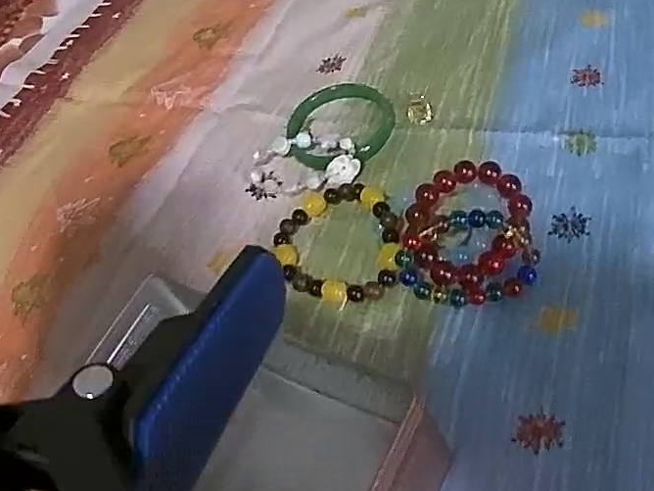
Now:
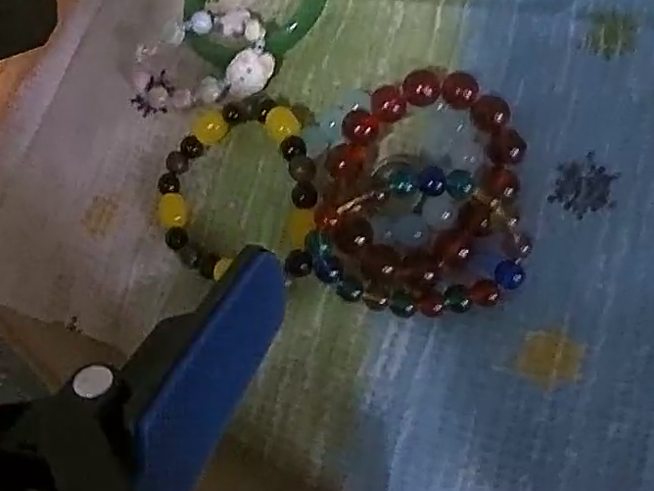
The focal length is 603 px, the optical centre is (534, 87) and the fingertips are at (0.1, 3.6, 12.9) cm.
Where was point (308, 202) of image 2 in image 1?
[394, 238]
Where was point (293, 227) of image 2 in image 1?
[382, 256]
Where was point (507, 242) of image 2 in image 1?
[525, 255]
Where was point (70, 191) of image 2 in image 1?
[196, 245]
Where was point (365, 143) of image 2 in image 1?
[431, 203]
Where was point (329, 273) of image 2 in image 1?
[409, 280]
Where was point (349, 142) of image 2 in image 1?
[420, 202]
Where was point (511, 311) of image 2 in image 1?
[529, 296]
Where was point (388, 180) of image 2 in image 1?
[449, 217]
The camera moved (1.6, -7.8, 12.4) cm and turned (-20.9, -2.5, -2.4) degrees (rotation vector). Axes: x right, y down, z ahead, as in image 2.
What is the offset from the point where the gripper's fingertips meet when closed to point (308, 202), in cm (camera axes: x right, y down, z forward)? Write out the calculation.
In image 1: (394, 238)
Lens distortion: large, but it mostly cancels out here
With the camera's turn undone = (394, 238) rotated by (20.9, 2.5, 2.4) degrees = (423, 9)
Shift in y = 9 - 202 = -193 px
Pixels from centre = 9 - 87 = -78 px
Depth = (focal length × move down - pixels from centre × move ahead) / shift = (603 × (-7.8) - (-78) × 12.4) / (-193) = (-4703.4 - (-967.2)) / (-193) = -3736.2 / (-193) = 19.4 cm
Right of the camera ≈ -7.7 cm
Down from the camera ≈ 3.9 cm
From the fingertips = (right, down, depth) - fingertips = (-7.7, 3.9, 19.4) - (0.1, 3.6, 12.9) = (-7.8, 0.3, 6.5) cm
If I closed now, would that point be between the fingertips? no
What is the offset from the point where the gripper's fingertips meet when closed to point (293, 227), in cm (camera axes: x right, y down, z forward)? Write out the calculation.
In image 1: (382, 256)
Lens distortion: large, but it mostly cancels out here
With the camera's turn undone = (382, 256) rotated by (20.9, 2.5, 2.4) degrees = (412, 25)
Shift in y = 25 - 227 = -202 px
Pixels from centre = 25 - 87 = -62 px
Depth = (focal length × move down - pixels from centre × move ahead) / shift = (603 × (-7.8) - (-62) × 12.4) / (-202) = (-4703.4 - (-768.8)) / (-202) = -3934.6 / (-202) = 19.5 cm
Right of the camera ≈ -8.4 cm
Down from the camera ≈ 4.9 cm
From the fingertips = (right, down, depth) - fingertips = (-8.4, 4.9, 19.5) - (0.1, 3.6, 12.9) = (-8.5, 1.3, 6.6) cm
If I closed now, would that point be between the fingertips? no
